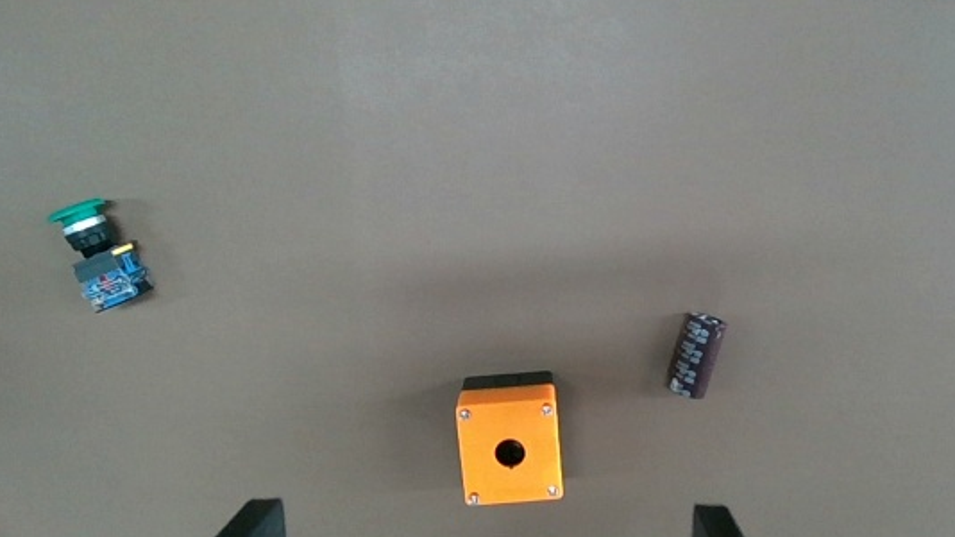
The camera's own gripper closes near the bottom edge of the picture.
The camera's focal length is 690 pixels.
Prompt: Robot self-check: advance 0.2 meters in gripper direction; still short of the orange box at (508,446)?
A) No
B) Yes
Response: B) Yes

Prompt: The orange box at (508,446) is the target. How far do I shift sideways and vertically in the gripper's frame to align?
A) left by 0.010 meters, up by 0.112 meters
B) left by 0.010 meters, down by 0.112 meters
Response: B) left by 0.010 meters, down by 0.112 meters

